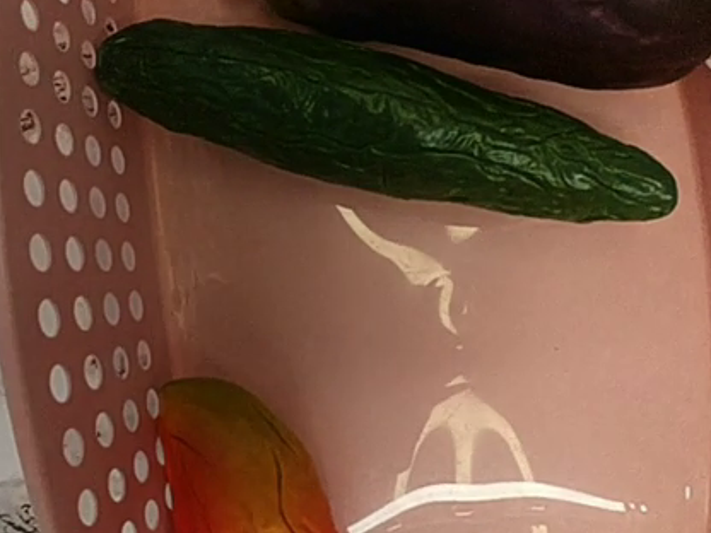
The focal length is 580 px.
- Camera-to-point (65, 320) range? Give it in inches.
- about 4.8 inches
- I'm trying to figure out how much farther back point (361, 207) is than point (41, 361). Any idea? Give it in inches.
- about 2.9 inches
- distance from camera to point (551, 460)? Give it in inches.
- about 7.1 inches
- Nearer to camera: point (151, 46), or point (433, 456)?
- point (151, 46)
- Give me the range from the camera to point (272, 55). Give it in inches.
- about 5.6 inches
